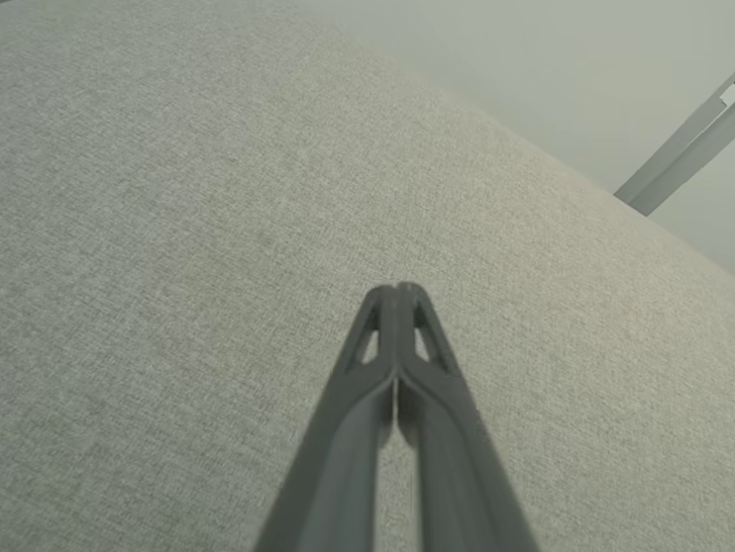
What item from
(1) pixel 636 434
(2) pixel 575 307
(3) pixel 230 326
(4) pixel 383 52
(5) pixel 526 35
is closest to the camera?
(3) pixel 230 326

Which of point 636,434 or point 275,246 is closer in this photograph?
point 275,246

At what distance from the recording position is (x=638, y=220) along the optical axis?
45.6 cm

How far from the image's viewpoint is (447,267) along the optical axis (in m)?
0.268

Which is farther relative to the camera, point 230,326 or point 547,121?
point 547,121

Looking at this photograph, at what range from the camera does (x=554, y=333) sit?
0.273 m

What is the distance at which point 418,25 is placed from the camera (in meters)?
0.713

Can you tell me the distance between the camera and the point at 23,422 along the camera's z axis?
0.506ft

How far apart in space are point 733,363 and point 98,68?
0.447 metres

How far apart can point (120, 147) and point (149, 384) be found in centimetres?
11.9

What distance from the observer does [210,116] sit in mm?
268

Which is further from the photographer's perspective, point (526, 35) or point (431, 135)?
point (526, 35)

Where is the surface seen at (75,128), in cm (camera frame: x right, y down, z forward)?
(-13.4, -6.7, 22.5)

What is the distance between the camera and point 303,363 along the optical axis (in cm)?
19.9

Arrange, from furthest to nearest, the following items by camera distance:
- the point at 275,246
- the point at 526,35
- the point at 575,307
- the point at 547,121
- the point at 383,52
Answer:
the point at 547,121, the point at 526,35, the point at 383,52, the point at 575,307, the point at 275,246

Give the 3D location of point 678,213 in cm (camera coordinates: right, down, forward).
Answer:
(51.0, -10.2, 78.8)

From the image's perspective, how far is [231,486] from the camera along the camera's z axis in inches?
6.57

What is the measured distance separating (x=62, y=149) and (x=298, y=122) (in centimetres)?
13.0

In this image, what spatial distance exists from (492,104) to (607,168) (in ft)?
0.693

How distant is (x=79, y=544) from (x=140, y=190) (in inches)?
5.45

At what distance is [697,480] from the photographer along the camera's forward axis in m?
0.250

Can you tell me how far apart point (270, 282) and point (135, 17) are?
0.731ft

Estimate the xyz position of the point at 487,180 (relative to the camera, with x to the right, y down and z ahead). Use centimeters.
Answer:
(8.6, -6.9, 35.3)
